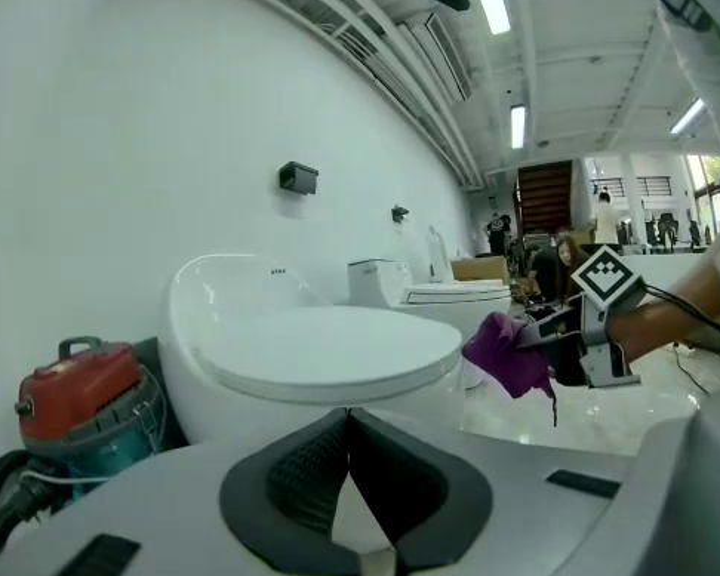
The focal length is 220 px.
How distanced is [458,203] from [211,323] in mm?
5200

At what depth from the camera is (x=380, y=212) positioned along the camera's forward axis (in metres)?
1.788

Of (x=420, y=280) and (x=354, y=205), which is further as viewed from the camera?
(x=420, y=280)

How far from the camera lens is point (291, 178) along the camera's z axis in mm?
996

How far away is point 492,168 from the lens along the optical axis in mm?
4592

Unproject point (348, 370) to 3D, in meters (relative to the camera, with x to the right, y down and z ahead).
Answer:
(-0.010, 0.080, 0.207)

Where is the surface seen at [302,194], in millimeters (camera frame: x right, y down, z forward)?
(-302, -507, 1146)

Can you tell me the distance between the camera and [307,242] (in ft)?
3.790

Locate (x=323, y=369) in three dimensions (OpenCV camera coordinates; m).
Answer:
(-0.036, 0.081, 0.212)

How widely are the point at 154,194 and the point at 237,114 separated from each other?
571 millimetres

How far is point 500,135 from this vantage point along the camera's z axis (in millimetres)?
3427

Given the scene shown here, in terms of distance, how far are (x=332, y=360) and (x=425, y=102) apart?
3209 mm

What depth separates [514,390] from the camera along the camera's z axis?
0.878ft

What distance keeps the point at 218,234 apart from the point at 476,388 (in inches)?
51.25

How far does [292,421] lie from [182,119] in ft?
3.719

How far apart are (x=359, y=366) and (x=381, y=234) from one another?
5.433ft

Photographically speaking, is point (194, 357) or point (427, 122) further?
point (427, 122)

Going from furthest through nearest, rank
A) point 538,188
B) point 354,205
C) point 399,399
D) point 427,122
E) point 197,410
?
point 538,188 > point 427,122 > point 354,205 > point 197,410 > point 399,399

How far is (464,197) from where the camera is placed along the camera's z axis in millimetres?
5382

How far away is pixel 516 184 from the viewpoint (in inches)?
206.67

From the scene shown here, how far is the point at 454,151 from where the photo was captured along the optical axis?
11.359ft

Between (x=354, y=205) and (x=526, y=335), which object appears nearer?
(x=526, y=335)

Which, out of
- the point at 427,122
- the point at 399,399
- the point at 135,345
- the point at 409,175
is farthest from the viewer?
the point at 427,122
